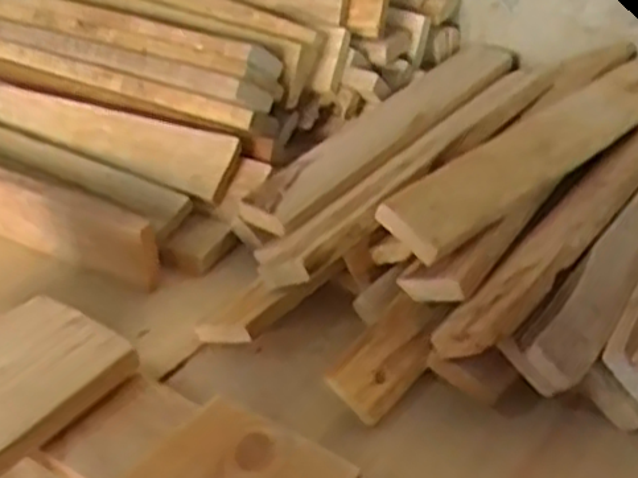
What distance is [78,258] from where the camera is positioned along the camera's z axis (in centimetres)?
65.8

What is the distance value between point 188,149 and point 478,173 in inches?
10.63

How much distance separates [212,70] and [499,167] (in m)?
0.268

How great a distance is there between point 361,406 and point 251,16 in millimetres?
420

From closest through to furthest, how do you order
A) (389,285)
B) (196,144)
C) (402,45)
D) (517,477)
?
1. (517,477)
2. (389,285)
3. (196,144)
4. (402,45)

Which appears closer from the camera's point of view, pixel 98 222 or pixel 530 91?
pixel 98 222

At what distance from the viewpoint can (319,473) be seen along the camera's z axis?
358 mm

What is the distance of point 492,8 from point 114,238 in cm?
46.1

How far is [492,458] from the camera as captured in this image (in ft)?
1.757

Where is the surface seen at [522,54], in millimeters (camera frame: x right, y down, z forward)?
(207, -187, 864)

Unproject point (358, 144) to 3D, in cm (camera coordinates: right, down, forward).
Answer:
(3.4, -8.0, 72.7)

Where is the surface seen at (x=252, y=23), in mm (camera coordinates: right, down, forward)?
(-61, -200, 800)

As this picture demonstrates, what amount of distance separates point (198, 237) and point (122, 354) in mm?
295

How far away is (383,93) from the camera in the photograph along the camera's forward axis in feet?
2.580

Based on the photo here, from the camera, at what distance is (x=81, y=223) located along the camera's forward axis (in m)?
0.646

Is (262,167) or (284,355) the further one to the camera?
(262,167)

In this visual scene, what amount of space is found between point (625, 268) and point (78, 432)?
36.8 centimetres

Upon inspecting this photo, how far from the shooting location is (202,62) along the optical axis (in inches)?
29.24

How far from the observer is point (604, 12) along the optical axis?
31.42 inches

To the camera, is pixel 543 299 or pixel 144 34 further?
pixel 144 34

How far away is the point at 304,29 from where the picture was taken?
2.678 ft

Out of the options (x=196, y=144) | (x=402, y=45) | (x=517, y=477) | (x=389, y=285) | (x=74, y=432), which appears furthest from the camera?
(x=402, y=45)

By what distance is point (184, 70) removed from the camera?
28.64 inches
